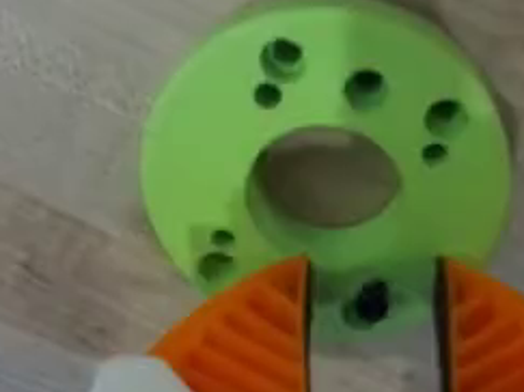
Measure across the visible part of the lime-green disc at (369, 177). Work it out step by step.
True size ≈ 9.0 cm
Edges: (162, 91), (500, 231)
Size in the image = √((500 − 162)² + (231 − 91)²) = 366 px
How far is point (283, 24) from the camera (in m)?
0.167
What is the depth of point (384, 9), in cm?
17.3
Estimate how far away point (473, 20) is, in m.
0.186
